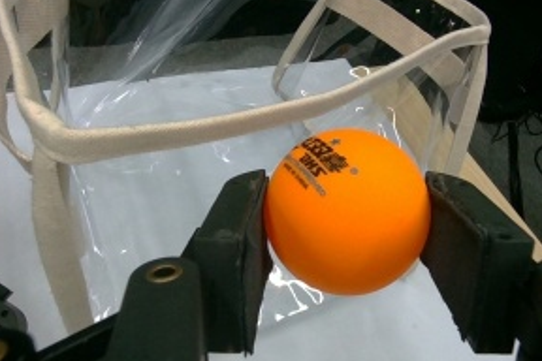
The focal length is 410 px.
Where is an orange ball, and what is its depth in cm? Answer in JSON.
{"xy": [347, 211], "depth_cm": 6.9}
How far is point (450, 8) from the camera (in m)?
0.309
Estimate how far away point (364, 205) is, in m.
0.069
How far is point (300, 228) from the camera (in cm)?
7.2
